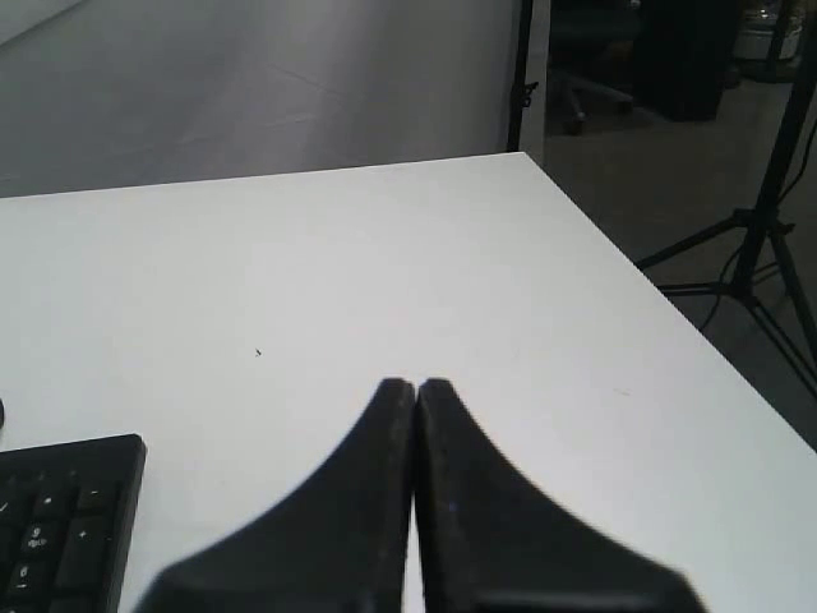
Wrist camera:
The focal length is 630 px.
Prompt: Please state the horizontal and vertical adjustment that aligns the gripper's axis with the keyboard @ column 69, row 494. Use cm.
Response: left 16.1, down 12.8

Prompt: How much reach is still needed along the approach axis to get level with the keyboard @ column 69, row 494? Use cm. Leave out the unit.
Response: 14.9

